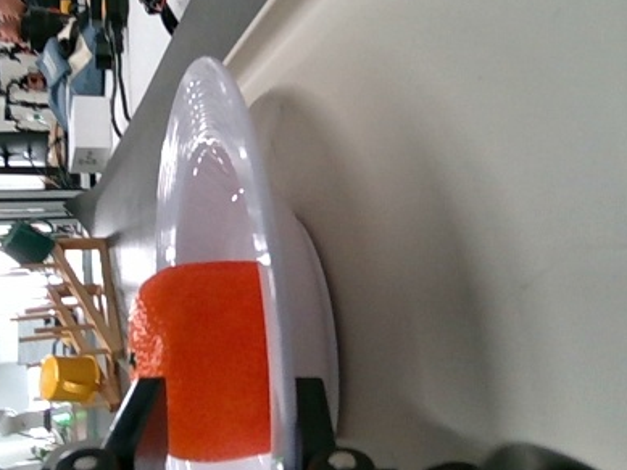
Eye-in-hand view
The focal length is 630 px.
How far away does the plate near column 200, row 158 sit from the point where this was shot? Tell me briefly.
The camera is 26.3 centimeters from the plate near column 200, row 158.
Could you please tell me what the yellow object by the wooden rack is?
It is a yellow mug.
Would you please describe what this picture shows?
The sideways picture shows a bright orange object in a shiny white dish near black gripper fingers, with a wooden rack holding mugs and some clutter in the background.
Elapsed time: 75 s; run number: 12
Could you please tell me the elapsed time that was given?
It is 75 s.
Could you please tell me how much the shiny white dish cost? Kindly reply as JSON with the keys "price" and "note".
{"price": null, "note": "I'm sorry, but the price of the dish can't be determined from the photo."}
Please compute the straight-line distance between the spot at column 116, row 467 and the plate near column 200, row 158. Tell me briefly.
Approximately 16.4 centimeters.
